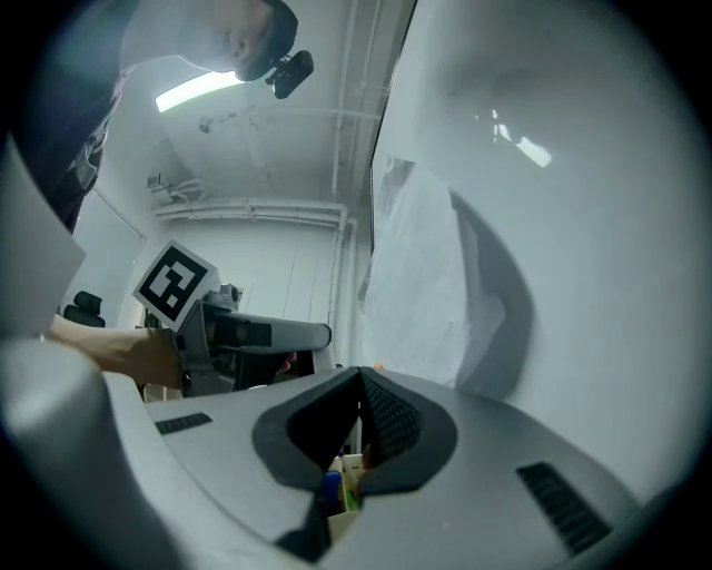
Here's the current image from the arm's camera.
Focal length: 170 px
nearer of the point at (372,178) and the point at (283,232)	The point at (372,178)
the point at (326,229) camera distance	233 centimeters
depth at the point at (231,236)	209 centimeters
the point at (457,145) depth estimate	9 centimeters
distance from the point at (326,229) to the point at (457,145)	241 centimeters
est. distance the point at (283,232) to the point at (372,178)	214 centimeters
